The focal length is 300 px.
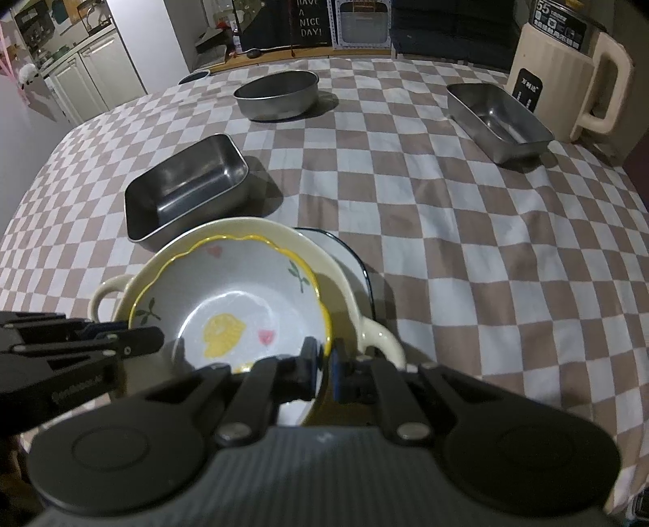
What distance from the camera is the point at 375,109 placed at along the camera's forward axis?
0.362 metres

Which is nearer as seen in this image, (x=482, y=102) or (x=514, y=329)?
(x=514, y=329)

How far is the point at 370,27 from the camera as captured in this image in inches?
54.54

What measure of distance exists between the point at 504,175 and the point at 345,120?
210 millimetres

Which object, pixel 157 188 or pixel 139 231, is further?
pixel 157 188

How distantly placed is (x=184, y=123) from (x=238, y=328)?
0.393 m

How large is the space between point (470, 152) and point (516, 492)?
0.364m

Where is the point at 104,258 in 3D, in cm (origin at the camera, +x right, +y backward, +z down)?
(-26.2, -29.0, -2.1)

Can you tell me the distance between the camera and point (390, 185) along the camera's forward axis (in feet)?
0.964

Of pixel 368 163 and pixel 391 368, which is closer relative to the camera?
pixel 391 368

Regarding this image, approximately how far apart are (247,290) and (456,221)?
0.201 meters

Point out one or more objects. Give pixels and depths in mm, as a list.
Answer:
- lemon bowl (235, 300): 189 mm
- cream handled bowl (340, 279): 163 mm

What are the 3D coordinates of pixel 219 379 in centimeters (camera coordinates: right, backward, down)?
(-3.0, -7.9, 3.0)

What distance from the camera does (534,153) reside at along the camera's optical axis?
28.3 cm

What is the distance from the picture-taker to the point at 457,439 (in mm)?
51

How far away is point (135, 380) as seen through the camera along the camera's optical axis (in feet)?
0.505

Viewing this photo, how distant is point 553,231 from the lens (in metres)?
0.248

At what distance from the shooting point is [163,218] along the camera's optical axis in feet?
1.003
